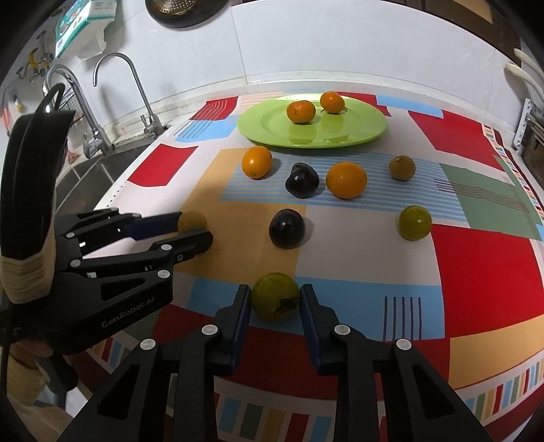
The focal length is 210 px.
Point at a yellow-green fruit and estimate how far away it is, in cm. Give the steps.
Position in the image: (274, 295)
Edge pixels: (275, 272), (275, 321)
Apparent span = 321 − 272 = 49 px
Real span ≈ 2.7 cm
Distance from the camera = focal length × real span / apparent span = 210 × 2.7 / 49 = 11.6 cm
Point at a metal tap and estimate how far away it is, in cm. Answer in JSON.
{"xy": [155, 128], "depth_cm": 39.7}
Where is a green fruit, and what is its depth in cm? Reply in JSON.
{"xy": [414, 220], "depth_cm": 12.8}
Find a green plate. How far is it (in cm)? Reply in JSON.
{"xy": [265, 123], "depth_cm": 28.2}
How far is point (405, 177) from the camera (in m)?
0.17
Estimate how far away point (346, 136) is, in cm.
22.9
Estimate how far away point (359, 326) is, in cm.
11.2
